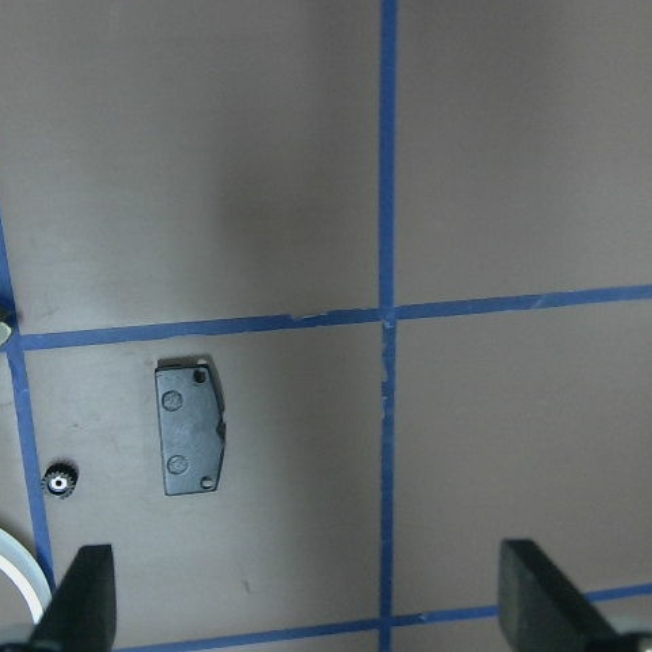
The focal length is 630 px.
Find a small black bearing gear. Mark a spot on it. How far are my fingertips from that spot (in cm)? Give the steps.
Where the fingertips would meet: at (302, 554), depth ≈ 16.0 cm
Small black bearing gear: at (61, 476), depth ≈ 42.4 cm
Forward = object depth - fingertip depth = 42.4 - 16.0 = 26.4 cm
Right of the fingertips ≈ -14.1 cm
Down from the fingertips ≈ 4.2 cm
Straight-line distance = sqrt(forward^2 + right^2 + down^2) = sqrt(26.4^2 + (-14.1)^2 + 4.2^2) = 30.2 cm
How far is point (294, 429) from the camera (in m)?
0.443
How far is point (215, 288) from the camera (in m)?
0.414
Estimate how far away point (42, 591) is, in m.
0.439
